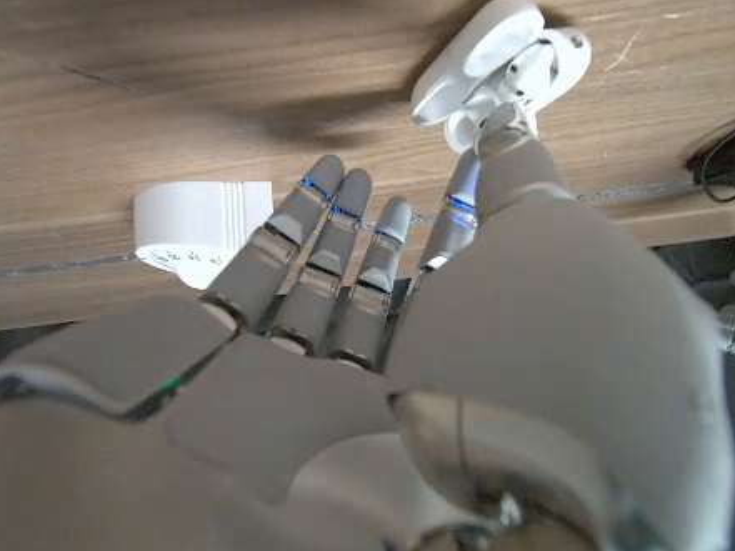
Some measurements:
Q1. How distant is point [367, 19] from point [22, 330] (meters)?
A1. Approximately 0.744 meters.

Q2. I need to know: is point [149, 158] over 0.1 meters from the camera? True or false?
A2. True.

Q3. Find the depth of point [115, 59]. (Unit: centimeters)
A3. Approximately 13.4 centimeters.

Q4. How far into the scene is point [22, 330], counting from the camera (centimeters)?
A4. Approximately 60.1 centimeters.

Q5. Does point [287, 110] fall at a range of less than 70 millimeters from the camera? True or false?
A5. False.

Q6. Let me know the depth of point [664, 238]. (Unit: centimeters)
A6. Approximately 55.1 centimeters.

